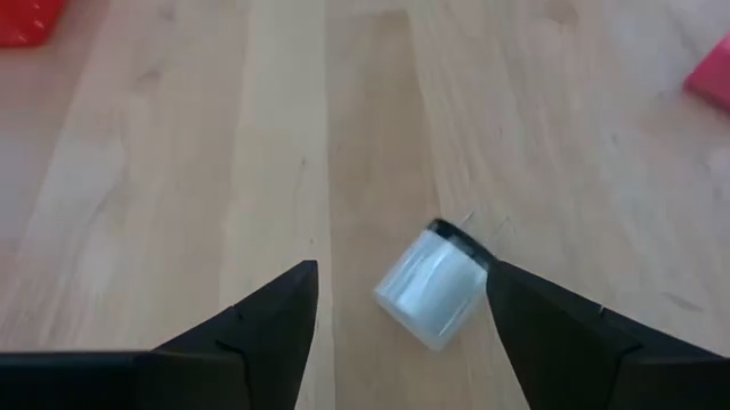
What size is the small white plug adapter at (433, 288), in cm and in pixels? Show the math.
True span ≈ 3.6 cm
Edges: (403, 325), (473, 240)
Apparent span = √((473 − 403)² + (325 − 240)²) = 110 px
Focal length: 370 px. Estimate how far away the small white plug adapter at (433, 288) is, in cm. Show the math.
Depth = focal length × true span ÷ apparent span = 370 × 3.6 ÷ 110 = 12.1 cm
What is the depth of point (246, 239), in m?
0.156
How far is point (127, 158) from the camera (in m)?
0.178
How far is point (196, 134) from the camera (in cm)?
18.1
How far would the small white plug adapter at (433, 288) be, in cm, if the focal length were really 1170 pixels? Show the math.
Depth = focal length × true span ÷ apparent span = 1170 × 3.6 ÷ 110 = 38.3 cm
